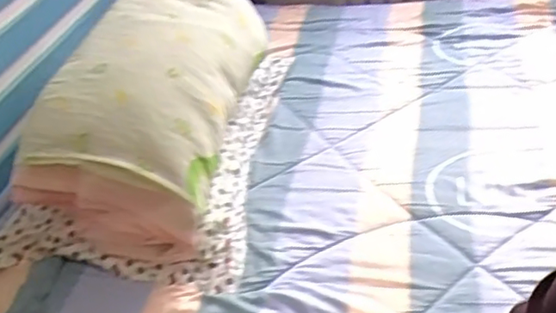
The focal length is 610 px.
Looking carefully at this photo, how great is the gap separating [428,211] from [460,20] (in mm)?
778

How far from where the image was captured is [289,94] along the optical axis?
1.499 m

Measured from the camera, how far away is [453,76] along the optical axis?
148.3cm

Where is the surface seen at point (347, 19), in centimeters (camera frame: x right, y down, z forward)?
(20.7, -40.9, 181.0)

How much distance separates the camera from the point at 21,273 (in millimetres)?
1154

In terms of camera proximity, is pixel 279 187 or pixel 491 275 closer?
pixel 491 275

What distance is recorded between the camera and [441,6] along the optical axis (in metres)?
1.772

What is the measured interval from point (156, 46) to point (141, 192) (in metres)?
0.291

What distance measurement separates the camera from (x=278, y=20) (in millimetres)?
1821

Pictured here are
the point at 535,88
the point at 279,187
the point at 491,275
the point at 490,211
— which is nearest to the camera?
the point at 491,275

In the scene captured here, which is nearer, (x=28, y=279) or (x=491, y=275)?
(x=491, y=275)

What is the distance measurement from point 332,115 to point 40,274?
71.1 centimetres

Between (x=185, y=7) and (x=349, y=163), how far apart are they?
18.81 inches

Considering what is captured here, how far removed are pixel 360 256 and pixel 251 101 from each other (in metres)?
0.533

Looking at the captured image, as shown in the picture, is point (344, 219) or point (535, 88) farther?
point (535, 88)

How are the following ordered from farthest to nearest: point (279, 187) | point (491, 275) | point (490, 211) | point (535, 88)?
point (535, 88), point (279, 187), point (490, 211), point (491, 275)

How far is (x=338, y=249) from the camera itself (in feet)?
3.555

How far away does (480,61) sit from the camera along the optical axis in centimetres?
153.4

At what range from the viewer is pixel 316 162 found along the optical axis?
1.301 metres

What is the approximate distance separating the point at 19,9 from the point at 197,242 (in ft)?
3.909

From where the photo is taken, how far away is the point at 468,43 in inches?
63.37

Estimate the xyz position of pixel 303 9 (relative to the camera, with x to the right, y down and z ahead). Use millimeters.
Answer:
(77, -445, 1836)

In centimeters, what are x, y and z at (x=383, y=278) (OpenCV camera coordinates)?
(17.7, 20.5, 101.9)
